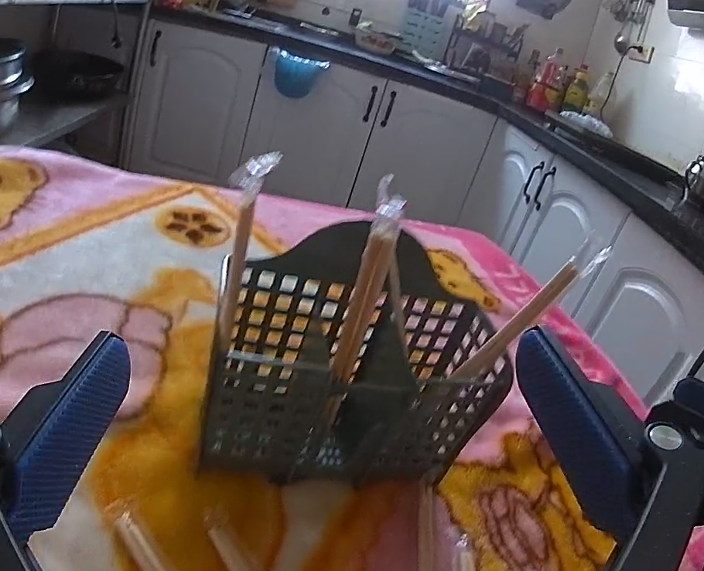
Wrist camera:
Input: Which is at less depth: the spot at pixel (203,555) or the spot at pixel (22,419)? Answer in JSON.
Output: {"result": "spot at pixel (22,419)"}
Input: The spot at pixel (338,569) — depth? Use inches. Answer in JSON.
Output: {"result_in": 9.9}
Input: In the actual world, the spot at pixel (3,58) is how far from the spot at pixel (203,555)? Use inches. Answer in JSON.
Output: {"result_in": 37.0}
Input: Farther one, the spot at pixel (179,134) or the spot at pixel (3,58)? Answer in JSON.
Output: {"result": "spot at pixel (179,134)"}
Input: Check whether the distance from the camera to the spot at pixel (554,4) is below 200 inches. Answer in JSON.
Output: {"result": true}
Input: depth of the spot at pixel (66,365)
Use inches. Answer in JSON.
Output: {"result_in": 11.9}
